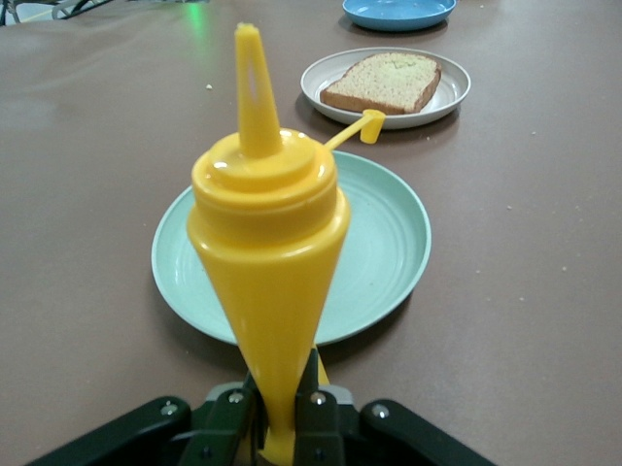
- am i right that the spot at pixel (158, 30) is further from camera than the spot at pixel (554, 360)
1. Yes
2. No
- 1
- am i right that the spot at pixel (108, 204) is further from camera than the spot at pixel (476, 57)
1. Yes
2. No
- 2
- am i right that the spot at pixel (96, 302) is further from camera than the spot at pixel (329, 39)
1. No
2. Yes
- 1
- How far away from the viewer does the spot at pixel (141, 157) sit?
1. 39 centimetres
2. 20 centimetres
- 1
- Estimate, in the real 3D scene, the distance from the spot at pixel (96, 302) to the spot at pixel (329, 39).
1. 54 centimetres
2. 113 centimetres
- 1
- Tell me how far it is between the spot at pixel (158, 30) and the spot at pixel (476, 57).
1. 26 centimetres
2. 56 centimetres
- 2
